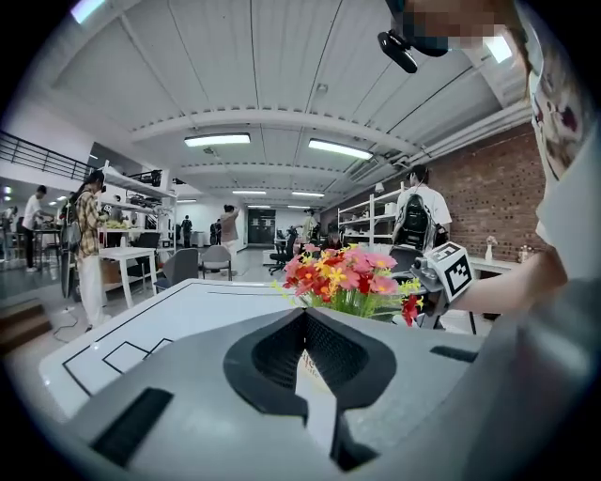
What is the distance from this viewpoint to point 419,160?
2.146 metres

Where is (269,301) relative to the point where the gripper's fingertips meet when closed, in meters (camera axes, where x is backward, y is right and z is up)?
(-0.305, -0.111, -0.140)

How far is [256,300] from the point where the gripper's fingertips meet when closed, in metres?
0.368

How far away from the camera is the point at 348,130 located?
6.483 ft

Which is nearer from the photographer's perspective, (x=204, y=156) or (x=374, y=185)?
(x=204, y=156)

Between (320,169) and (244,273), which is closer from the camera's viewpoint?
(244,273)

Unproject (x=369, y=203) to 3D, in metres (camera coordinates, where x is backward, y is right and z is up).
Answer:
(-3.410, 1.736, 0.923)

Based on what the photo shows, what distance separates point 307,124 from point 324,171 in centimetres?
221.5

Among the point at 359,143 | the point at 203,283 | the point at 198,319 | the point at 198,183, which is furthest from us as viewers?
the point at 198,183

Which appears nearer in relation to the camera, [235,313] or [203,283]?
[235,313]

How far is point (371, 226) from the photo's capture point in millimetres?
3268

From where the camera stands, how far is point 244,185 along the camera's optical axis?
16.578ft

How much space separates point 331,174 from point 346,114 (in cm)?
228.5

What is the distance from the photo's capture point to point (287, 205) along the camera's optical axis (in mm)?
5560

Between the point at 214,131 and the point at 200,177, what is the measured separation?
2565 mm

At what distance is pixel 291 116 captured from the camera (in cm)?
181.8

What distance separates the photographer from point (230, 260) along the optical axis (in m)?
2.356

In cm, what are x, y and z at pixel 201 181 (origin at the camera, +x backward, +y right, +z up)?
(-437.4, -370.3, 211.0)

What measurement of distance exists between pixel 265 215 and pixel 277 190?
122.6 cm

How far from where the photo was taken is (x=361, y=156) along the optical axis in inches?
94.93

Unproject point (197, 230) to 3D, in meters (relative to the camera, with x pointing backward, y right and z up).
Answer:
(-4.901, -4.154, 0.335)

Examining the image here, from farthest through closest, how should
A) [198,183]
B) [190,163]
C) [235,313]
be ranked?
[198,183]
[190,163]
[235,313]

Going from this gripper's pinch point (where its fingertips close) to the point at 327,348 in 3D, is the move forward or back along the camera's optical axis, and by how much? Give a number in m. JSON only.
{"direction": "back", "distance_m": 0.028}

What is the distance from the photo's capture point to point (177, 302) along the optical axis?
1.040 feet

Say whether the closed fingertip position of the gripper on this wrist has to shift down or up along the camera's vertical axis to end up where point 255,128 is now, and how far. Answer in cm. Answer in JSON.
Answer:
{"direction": "up", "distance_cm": 215.0}

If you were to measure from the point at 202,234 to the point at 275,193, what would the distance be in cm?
333.1

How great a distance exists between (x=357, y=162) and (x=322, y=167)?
41.68 inches
